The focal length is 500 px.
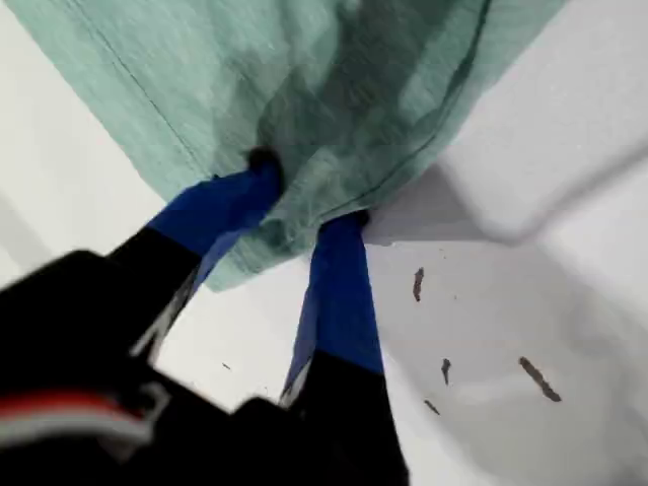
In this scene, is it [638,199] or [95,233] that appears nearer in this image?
[638,199]

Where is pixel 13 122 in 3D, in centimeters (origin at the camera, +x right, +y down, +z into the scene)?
(-11.9, -4.6, 19.2)

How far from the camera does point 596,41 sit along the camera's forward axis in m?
0.097

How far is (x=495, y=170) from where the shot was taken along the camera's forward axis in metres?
0.117

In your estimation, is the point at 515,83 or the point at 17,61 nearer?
the point at 515,83

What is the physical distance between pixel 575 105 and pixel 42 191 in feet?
0.654

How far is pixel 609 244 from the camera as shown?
0.379ft

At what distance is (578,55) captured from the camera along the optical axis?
0.326 ft

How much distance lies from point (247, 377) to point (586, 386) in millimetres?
130

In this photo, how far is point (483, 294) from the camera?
138 mm

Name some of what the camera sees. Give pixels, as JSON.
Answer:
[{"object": "t-shirt", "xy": [334, 100]}]

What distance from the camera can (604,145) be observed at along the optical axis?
106mm

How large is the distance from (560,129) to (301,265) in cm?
8.7

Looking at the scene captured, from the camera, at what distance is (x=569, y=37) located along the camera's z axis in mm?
98

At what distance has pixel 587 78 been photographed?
10.1cm

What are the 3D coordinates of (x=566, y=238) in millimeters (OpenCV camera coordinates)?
(58, -1, 120)
